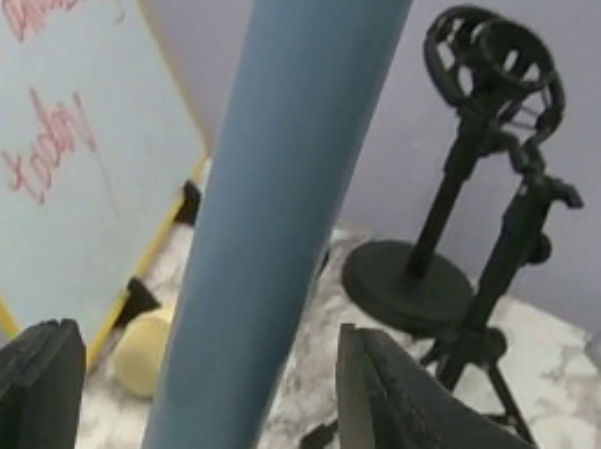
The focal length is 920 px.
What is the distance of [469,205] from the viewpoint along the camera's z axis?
814 millimetres

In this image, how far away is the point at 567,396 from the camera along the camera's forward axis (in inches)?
27.58

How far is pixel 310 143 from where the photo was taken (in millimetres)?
113

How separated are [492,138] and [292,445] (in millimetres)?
227

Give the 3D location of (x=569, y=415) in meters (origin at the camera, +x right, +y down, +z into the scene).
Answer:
(0.197, 0.141, 0.682)

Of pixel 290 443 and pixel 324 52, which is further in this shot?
pixel 290 443

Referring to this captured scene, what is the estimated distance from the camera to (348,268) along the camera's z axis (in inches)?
29.37

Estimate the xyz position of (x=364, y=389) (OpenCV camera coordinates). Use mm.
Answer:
(8, 22, 122)

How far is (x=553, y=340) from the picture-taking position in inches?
29.95

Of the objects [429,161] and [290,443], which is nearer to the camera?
[290,443]

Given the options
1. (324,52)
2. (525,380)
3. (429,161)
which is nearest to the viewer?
(324,52)

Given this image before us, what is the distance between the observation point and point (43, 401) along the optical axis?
0.120 meters

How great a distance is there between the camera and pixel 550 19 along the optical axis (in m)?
0.726

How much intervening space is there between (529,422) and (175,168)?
1.101ft

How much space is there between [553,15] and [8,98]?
422mm

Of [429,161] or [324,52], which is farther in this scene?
[429,161]

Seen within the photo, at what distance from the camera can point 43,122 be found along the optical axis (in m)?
0.577

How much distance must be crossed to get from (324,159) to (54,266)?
464 mm

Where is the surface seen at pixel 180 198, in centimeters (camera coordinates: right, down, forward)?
(-9.8, -2.1, 74.0)

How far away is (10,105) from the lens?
0.548 metres

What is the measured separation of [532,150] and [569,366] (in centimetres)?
25.6

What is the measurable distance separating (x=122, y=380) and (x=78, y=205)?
118mm

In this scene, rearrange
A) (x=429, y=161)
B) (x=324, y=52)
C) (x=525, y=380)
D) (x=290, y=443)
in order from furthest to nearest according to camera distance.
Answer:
(x=429, y=161) > (x=525, y=380) > (x=290, y=443) > (x=324, y=52)
